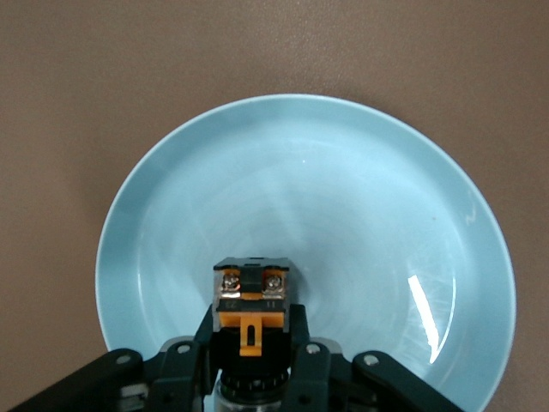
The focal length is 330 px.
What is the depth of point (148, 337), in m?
0.17
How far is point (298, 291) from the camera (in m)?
0.16
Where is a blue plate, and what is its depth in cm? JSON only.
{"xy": [321, 182], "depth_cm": 15.1}
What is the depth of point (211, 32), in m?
0.15
